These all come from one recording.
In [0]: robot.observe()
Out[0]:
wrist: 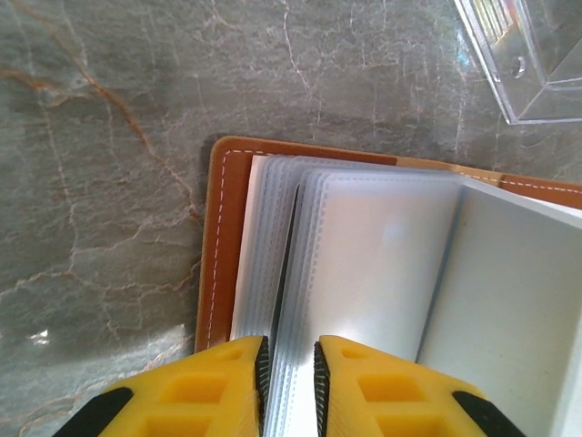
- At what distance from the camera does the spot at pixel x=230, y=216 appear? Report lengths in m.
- 0.092 metres
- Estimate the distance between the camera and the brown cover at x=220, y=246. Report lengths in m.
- 0.094 metres
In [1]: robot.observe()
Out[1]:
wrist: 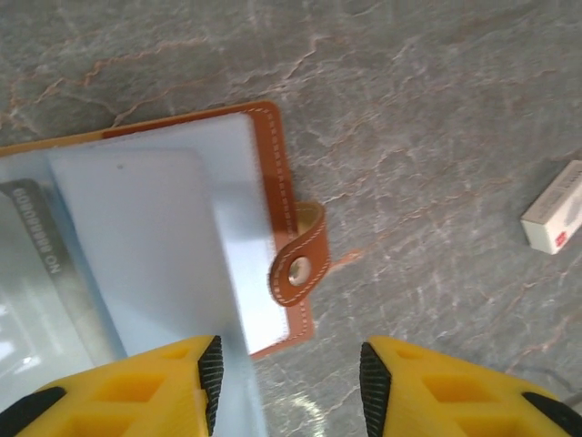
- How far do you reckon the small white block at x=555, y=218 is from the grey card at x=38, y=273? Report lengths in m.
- 0.263 metres
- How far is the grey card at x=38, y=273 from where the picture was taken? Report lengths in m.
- 0.109 metres
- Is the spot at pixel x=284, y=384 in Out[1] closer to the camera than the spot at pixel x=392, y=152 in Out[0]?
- No
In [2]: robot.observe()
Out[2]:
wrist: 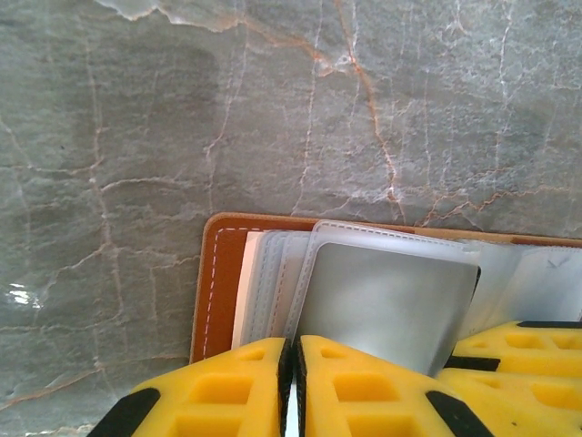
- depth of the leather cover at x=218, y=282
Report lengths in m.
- 0.085 metres
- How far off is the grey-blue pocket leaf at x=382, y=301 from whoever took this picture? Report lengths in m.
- 0.097 metres
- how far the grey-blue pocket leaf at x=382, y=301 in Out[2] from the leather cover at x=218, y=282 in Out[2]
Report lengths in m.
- 0.045 metres
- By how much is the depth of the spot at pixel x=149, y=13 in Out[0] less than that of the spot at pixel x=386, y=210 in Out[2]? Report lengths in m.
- 0.025 metres
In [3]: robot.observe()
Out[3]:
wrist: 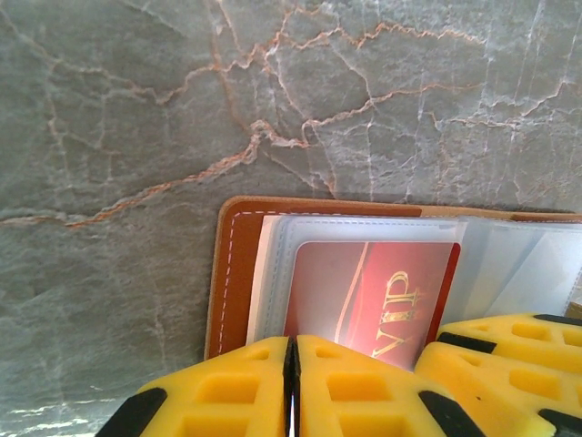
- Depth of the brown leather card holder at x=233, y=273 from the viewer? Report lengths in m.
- 0.084 metres
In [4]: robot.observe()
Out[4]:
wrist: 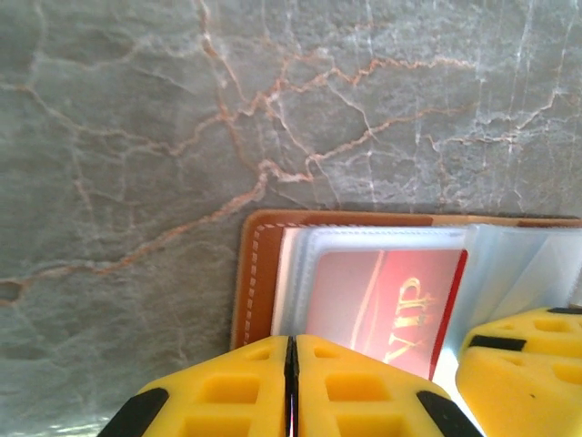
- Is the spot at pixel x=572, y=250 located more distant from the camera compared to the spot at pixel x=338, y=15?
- Yes
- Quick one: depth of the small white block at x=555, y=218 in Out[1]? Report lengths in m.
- 0.216 metres
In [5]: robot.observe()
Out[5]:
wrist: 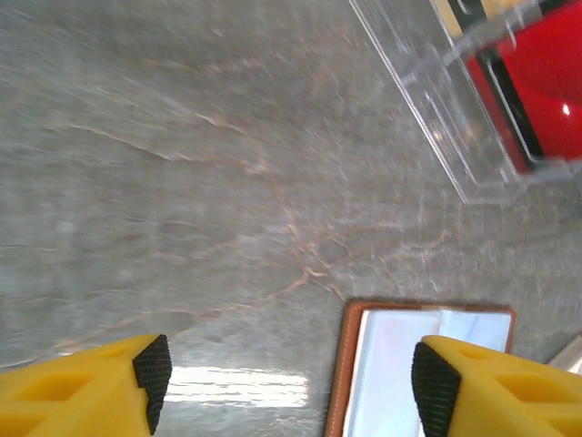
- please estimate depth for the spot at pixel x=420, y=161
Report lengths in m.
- 0.232 metres
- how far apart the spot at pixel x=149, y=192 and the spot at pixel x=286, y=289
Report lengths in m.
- 0.091 metres
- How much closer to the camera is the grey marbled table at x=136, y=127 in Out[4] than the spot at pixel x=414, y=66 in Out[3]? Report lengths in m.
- 0.020 metres
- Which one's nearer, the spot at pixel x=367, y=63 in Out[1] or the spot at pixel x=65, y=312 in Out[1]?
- The spot at pixel x=65, y=312 in Out[1]
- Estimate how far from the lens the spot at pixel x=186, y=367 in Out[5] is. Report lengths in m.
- 0.187 metres
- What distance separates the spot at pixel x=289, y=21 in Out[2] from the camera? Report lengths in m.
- 0.076 metres
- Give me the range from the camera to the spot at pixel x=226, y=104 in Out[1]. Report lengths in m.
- 0.129 metres
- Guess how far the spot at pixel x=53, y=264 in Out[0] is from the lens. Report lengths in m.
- 0.081 metres
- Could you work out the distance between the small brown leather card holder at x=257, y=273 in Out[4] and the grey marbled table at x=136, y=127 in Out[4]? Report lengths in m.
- 0.042 metres
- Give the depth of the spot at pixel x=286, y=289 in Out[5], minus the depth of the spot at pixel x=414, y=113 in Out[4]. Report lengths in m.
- 0.108 metres
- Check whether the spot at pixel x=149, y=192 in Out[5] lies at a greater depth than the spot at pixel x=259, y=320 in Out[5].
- No
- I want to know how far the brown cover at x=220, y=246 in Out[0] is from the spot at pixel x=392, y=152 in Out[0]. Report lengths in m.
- 0.062 metres
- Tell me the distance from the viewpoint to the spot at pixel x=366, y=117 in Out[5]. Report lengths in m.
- 0.212 metres
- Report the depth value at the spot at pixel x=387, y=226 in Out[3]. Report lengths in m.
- 0.097 metres
